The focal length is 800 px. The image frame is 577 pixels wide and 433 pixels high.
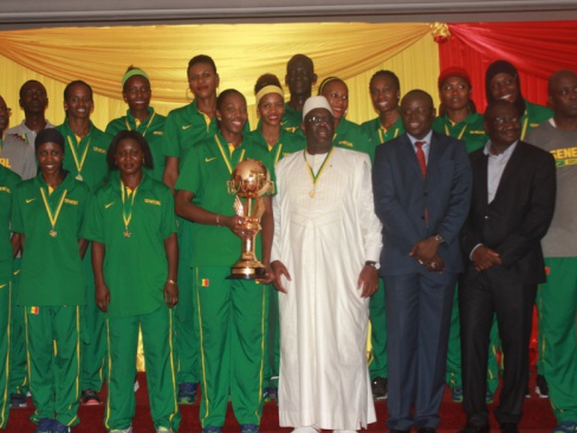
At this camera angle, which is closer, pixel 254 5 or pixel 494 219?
pixel 494 219

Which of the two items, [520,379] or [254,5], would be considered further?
[254,5]

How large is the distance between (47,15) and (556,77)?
5.24m

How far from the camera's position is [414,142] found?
551 centimetres

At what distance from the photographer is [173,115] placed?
6.35 metres

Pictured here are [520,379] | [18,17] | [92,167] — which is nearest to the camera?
[520,379]

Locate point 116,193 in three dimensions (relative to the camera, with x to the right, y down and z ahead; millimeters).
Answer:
(-1199, -161, 5580)

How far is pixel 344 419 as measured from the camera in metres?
5.17

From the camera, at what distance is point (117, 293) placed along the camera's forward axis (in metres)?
5.40

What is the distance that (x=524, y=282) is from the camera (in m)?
5.31

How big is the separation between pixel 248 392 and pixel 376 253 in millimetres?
1265

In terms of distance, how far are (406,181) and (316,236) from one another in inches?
28.0

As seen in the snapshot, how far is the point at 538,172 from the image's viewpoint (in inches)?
211

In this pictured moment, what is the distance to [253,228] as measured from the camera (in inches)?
206

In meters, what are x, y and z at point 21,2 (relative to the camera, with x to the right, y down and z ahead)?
(-2.75, -2.20, 8.22)

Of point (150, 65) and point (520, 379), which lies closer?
point (520, 379)

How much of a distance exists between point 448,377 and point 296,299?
1.55m

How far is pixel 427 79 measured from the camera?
357 inches

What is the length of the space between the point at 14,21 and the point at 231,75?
2.43 m

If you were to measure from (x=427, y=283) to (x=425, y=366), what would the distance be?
0.54 metres

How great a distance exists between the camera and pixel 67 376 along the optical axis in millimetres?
5559

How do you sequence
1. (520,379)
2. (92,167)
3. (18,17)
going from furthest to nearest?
1. (18,17)
2. (92,167)
3. (520,379)

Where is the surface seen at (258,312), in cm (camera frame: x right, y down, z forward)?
(-20, 65, 541)
